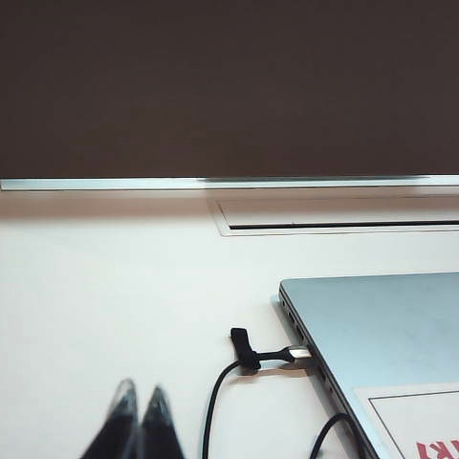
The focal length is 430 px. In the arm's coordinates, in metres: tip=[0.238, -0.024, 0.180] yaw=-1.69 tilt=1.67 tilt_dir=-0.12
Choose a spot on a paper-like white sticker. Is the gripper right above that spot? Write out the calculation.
Paper-like white sticker: at (426, 421)
Spot straight below the gripper: below the image
Offset right in the image ≈ 0.158 m
Offset up in the image ≈ 0.127 m
Image right, in the arm's axes = (cos(yaw), sin(yaw)) = (cos(-1.69), sin(-1.69)) = (-0.119, -0.993)
Image up, in the arm's axes = (-sin(yaw), cos(yaw)) = (0.993, -0.119)
Move = offset right × image right + offset up × image up = 0.158 × (-0.119, -0.993) + 0.127 × (0.993, -0.119) = (0.107, -0.172) m
Target = tip + move = (0.238, -0.024) + (0.107, -0.172) = (0.345, -0.196) m
Length of the move = √(0.107² + (-0.172)²) = 0.203 m
Lined up (within 0.02 m)? 0.203 ≥ 0.02, so no
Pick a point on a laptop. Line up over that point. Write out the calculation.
Laptop: at (396, 338)
Spot straight below the gripper: below the image
Offset right in the image ≈ 0.172 m
Offset up in the image ≈ 0.203 m
Image right, in the arm's axes = (cos(yaw), sin(yaw)) = (cos(-1.69), sin(-1.69)) = (-0.119, -0.993)
Image up, in the arm's axes = (-sin(yaw), cos(yaw)) = (0.993, -0.119)
Move = offset right × image right + offset up × image up = 0.172 × (-0.119, -0.993) + 0.203 × (0.993, -0.119) = (0.181, -0.195) m
Target = tip + move = (0.238, -0.024) + (0.181, -0.195) = (0.419, -0.219) m
Length of the move = √(0.181² + (-0.195)²) = 0.266 m
Lined up already (within 0.02 m)? 0.266 ≥ 0.02, so no
